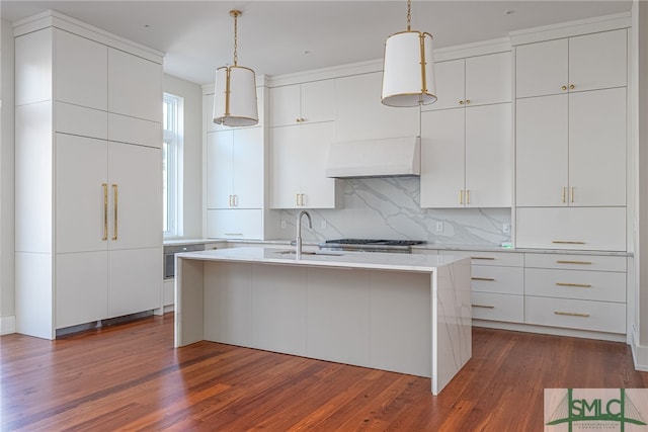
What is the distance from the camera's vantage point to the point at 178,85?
617cm

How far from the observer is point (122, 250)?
4.84 m

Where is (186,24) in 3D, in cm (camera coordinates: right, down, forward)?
(-124, -173, 450)

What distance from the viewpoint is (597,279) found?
4215mm

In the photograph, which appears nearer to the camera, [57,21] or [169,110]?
[57,21]

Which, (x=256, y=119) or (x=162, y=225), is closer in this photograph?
(x=256, y=119)

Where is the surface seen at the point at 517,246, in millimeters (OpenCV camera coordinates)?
(1798, 282, 4621)

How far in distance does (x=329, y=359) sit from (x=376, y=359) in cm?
36

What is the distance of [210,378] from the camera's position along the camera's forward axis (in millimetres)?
3205

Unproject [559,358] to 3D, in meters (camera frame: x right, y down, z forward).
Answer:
(1.74, 1.05, 3.68)

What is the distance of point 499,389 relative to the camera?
303cm

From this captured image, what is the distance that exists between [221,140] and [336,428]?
463 cm

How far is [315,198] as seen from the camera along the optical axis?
586 centimetres

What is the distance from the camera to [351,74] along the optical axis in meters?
5.61

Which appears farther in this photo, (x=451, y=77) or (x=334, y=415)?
(x=451, y=77)

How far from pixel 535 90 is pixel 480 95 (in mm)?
531

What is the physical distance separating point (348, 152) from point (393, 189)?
2.27ft

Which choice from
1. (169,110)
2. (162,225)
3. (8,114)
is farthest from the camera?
(169,110)

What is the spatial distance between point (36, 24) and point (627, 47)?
16.6ft

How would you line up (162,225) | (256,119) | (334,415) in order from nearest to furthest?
1. (334,415)
2. (256,119)
3. (162,225)

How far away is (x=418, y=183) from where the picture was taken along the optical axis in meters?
5.52

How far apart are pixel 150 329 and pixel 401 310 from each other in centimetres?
253

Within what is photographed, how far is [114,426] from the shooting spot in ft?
8.16
